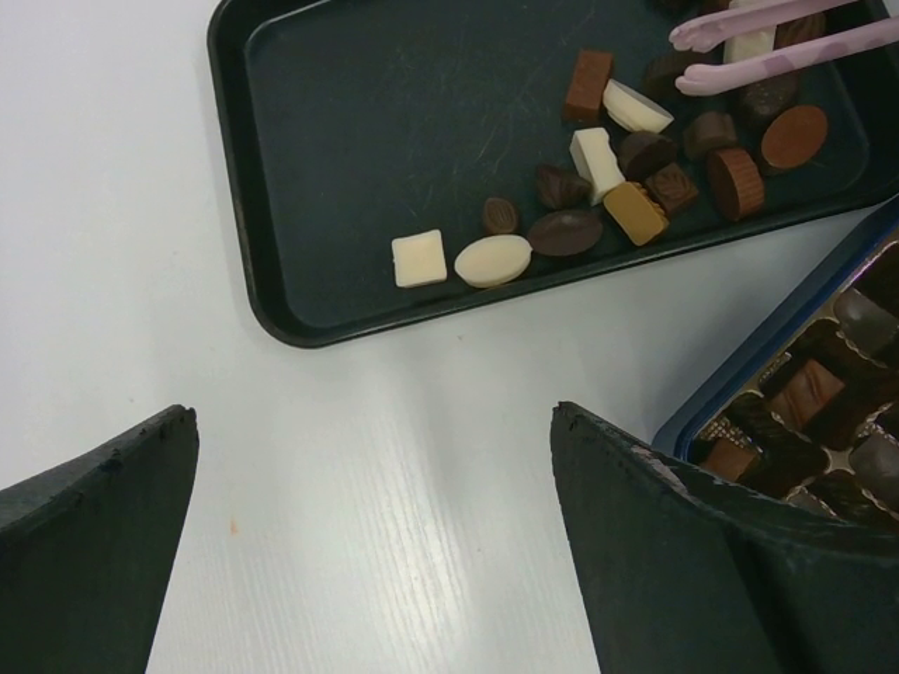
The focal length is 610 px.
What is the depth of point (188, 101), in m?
0.400
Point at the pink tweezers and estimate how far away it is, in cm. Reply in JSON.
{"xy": [711, 28], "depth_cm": 28.7}
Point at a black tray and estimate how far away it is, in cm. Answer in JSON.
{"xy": [389, 97], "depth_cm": 36.5}
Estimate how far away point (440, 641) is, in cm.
30.7
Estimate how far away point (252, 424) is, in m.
0.351
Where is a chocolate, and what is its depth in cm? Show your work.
Pixel: (566, 232)
Endpoints: (528, 233), (601, 233)
Apparent span = 601 − 528 = 73 px
True span ≈ 3.6 cm
Depth = focal length × true span ÷ apparent span = 610 × 3.6 ÷ 73 = 30.1 cm
